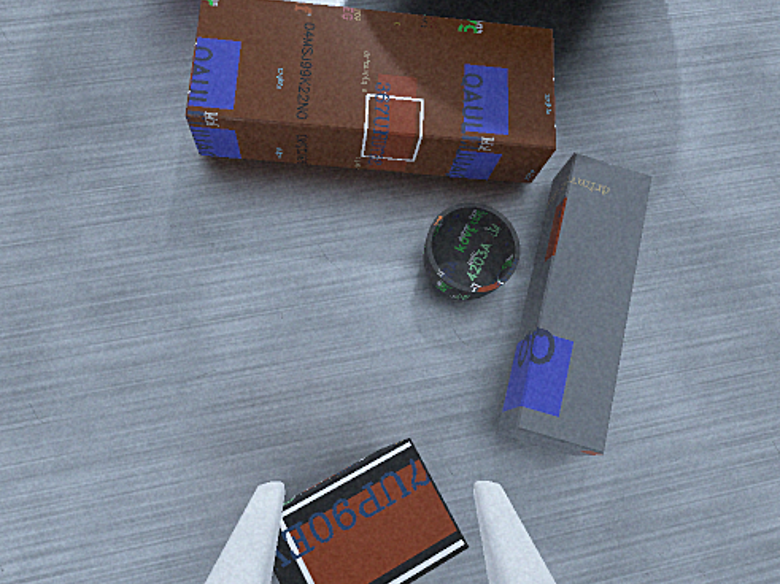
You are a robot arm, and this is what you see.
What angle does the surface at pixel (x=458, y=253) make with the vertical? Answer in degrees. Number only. 90
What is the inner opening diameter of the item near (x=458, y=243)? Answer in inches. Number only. 1.3
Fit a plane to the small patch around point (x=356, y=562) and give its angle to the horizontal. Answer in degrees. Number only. 0
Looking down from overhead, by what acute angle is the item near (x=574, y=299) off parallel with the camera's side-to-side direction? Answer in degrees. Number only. 75
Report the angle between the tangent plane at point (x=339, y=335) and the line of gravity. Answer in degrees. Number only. 90
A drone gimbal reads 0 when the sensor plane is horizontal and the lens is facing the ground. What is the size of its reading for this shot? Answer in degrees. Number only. 17
